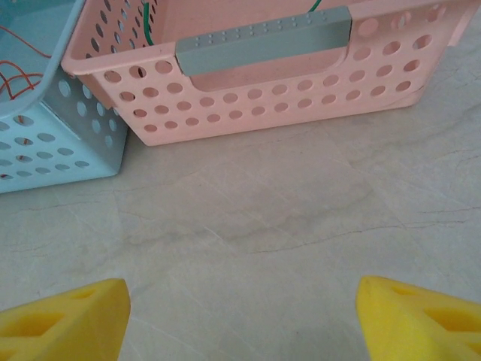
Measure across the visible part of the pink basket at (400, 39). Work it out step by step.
Physical size: about 19.5 cm
Edges: (68, 72), (432, 72)
Apparent size = 432 - 68 = 364 px
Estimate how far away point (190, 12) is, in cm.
29.7
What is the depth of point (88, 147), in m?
0.18
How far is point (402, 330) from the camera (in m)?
0.07
